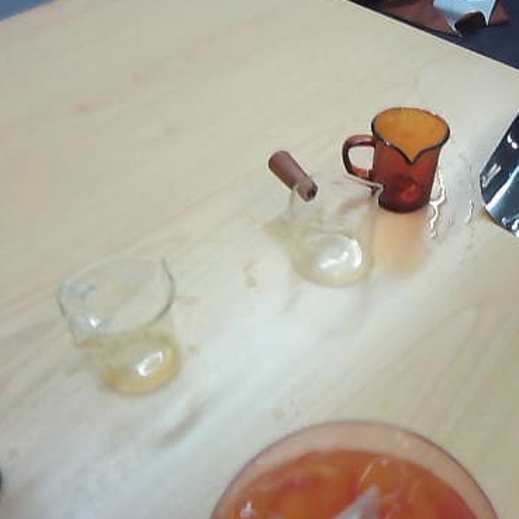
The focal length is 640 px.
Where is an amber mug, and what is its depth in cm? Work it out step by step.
Position in the image: (407, 138)
Endpoints: (345, 140), (435, 168)
Size in pixels = sqrt((435 - 345)^2 + (168 - 140)^2) = 94 px
Actual size: about 7.1 cm
Depth = focal length * actual size / size in pixels = 640 * 7.1 / 94 = 48.3 cm
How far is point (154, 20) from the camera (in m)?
0.682
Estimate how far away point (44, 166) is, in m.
0.512
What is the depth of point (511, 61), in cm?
218.7
